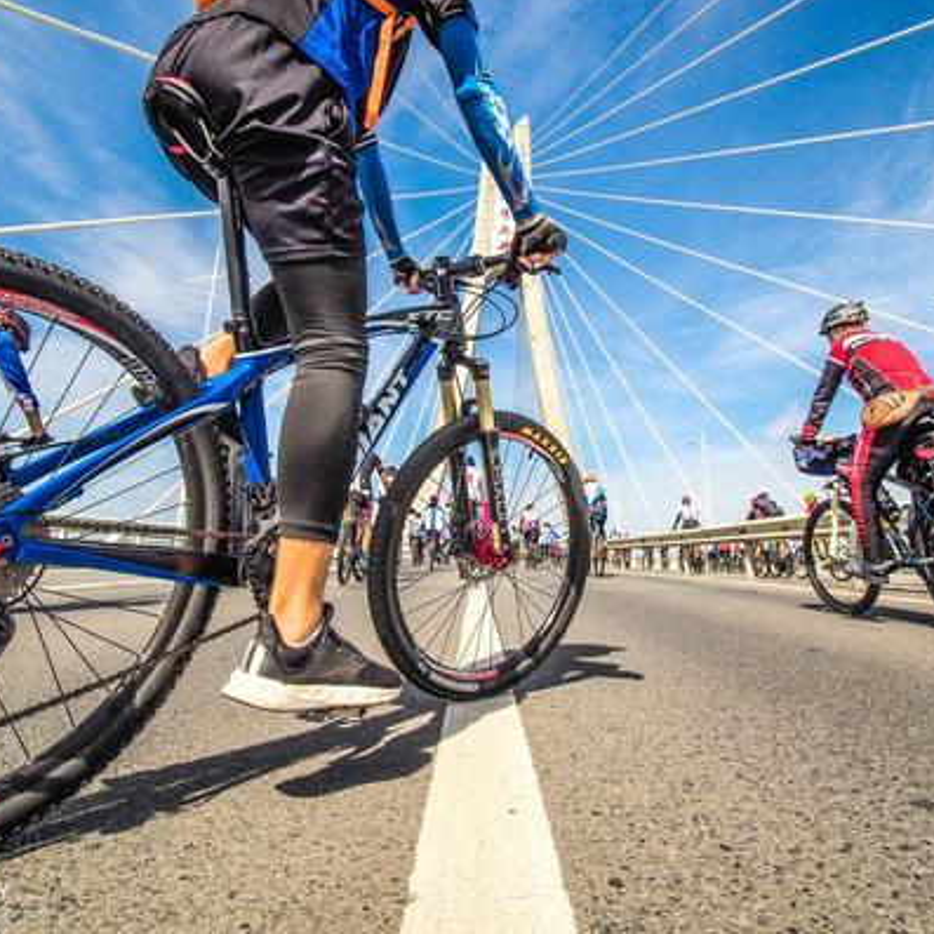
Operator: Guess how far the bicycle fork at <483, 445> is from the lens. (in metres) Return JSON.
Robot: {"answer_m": 1.86}
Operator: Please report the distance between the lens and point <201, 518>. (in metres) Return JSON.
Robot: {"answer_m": 1.38}
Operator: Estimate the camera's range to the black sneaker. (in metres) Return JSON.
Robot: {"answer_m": 1.23}
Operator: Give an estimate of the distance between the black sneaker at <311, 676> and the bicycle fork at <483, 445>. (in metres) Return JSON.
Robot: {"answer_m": 0.74}
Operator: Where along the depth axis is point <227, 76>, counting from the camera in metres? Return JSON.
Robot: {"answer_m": 1.30}
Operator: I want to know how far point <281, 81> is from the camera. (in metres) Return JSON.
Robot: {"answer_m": 1.29}
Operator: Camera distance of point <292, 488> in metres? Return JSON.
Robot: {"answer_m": 1.28}
